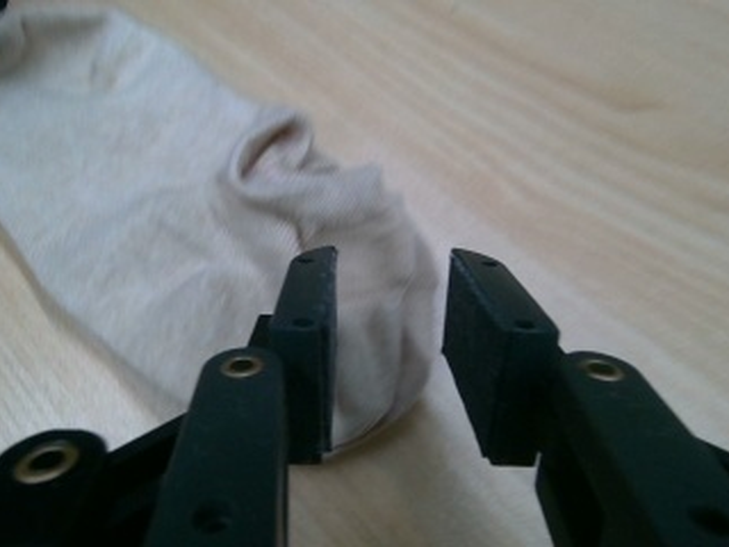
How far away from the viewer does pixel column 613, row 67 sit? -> 0.19 metres.
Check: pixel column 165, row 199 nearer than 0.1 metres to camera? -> No.
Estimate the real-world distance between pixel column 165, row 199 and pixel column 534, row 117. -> 0.13 metres.
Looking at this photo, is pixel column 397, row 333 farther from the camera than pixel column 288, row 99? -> No.
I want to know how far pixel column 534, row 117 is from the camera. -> 0.18 metres.
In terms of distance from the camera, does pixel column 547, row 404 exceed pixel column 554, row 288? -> No.
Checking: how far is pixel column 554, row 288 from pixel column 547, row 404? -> 0.08 metres.
